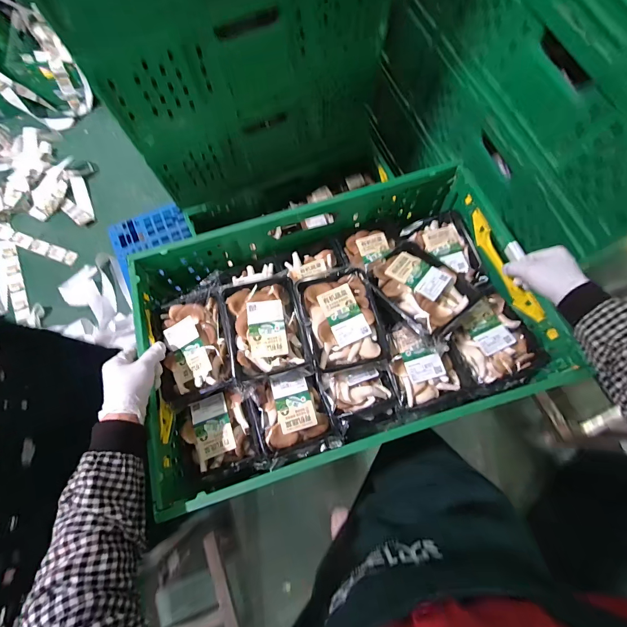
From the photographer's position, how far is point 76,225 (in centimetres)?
154.7

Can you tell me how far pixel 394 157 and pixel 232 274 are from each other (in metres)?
0.779

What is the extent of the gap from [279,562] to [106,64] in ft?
4.728

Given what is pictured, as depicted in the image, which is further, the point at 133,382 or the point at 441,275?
the point at 441,275

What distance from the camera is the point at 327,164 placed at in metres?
0.988

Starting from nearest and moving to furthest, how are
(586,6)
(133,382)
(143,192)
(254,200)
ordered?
(133,382)
(586,6)
(254,200)
(143,192)

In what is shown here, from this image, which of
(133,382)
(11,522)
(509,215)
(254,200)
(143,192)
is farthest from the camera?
(143,192)

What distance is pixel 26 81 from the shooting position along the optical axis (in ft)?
5.111

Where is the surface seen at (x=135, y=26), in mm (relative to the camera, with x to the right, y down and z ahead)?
(-281, -451, 519)

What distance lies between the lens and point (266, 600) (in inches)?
43.29

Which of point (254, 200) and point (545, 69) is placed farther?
point (254, 200)

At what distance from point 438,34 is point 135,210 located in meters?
1.422

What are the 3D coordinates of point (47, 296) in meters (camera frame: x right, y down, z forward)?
(-1.180, -0.074, 1.462)

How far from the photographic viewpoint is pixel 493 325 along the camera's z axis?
54.3 cm

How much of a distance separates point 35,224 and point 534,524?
2.375 meters

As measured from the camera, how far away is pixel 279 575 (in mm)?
1136

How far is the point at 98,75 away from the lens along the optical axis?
1.844 feet

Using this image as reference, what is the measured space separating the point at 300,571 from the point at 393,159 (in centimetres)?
145.0

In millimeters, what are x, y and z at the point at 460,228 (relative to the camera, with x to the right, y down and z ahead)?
(276, -160, 620)

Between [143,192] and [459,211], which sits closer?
[459,211]

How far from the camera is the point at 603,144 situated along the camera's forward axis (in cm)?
52.5

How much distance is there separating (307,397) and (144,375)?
240mm

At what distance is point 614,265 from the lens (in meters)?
1.427
